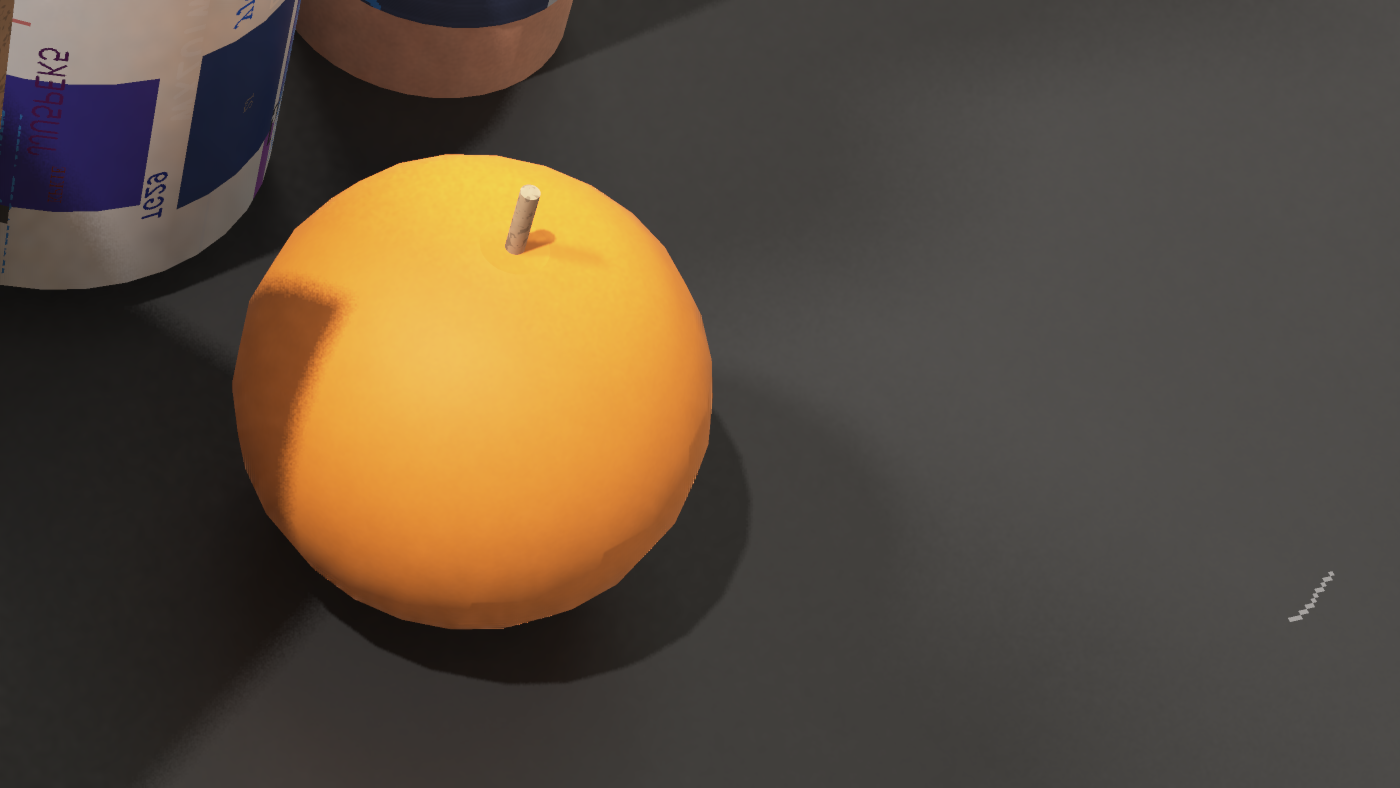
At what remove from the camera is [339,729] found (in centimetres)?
45.2

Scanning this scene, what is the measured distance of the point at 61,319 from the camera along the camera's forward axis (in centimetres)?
48.4

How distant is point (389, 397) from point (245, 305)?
0.239 feet

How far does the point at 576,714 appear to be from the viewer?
1.515 feet

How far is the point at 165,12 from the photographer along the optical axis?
0.443 meters

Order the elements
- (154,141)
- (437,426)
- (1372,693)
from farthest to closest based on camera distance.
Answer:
(1372,693) → (154,141) → (437,426)

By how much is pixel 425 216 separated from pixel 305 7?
0.098 metres

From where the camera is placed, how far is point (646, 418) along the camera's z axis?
1.426ft

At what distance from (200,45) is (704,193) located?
0.328 feet

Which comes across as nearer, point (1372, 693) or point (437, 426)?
point (437, 426)

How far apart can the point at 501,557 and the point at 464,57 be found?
113mm

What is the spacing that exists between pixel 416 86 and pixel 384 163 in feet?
0.050

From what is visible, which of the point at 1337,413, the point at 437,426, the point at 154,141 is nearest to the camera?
the point at 437,426

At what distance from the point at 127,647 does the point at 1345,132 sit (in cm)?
22.4

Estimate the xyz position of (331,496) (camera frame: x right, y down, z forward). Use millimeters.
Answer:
(-45, 13, 432)

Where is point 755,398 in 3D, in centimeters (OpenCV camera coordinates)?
(0.8, 0.1, 50.3)

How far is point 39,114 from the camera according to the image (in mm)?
452

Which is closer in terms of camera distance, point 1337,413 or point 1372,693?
point 1372,693

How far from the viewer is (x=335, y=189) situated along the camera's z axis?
51.0 cm

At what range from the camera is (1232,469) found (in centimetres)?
51.5

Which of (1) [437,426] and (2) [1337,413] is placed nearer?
(1) [437,426]

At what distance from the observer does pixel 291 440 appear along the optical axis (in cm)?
43.4

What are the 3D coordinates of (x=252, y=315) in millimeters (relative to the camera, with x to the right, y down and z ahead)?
(-56, -10, 445)
